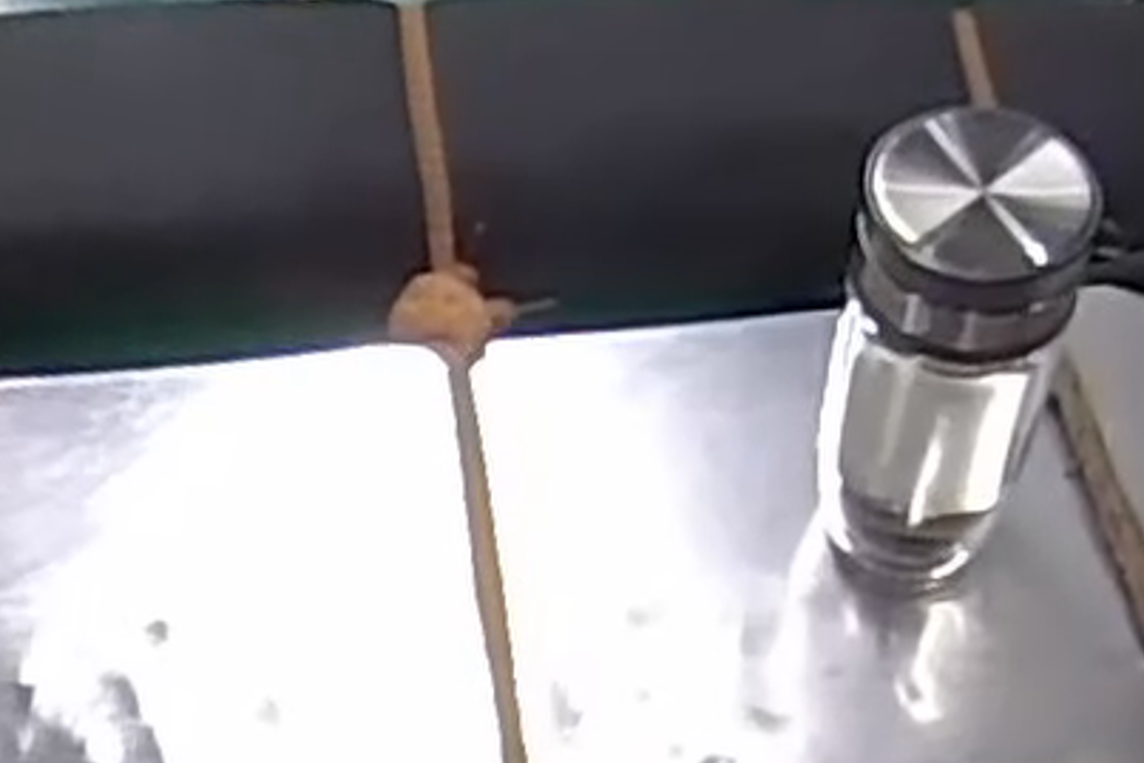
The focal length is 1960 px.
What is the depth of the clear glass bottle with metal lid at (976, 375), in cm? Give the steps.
Opposite edges: (998, 105), (911, 589)
Real size ≈ 17.7 cm
Apparent size = √((998 − 911)² + (589 − 105)²) = 492 px
Distance = focal length × real size / apparent size = 1960 × 17.7 / 492 = 70.5 cm
